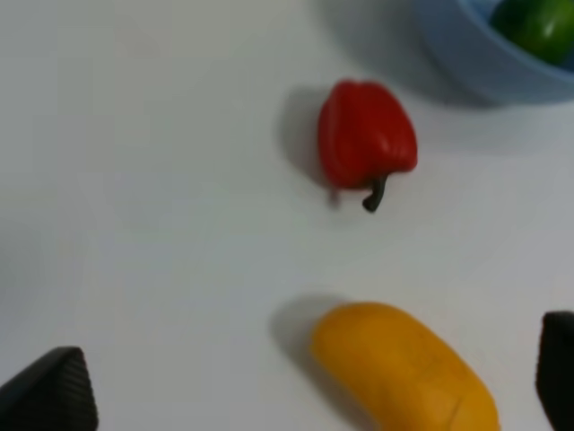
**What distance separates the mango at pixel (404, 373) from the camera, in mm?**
about 299 millimeters

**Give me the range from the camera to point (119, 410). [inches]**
about 11.8 inches

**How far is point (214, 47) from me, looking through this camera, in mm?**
about 419 millimeters

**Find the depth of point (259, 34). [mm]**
about 437 millimeters

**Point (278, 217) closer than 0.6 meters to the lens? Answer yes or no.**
yes

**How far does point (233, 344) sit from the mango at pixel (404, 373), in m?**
about 0.102 meters

